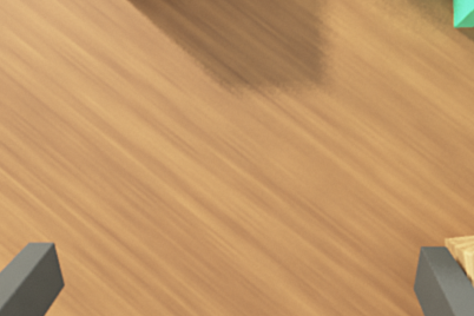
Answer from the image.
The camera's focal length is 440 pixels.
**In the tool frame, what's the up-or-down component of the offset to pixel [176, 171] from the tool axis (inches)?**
Up by 0.6in

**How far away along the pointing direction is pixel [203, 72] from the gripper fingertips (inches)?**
1.4in

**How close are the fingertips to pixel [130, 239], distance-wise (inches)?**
1.5in

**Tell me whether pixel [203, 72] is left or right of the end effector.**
Left

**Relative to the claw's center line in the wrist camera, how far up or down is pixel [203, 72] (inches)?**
Up by 1.7in

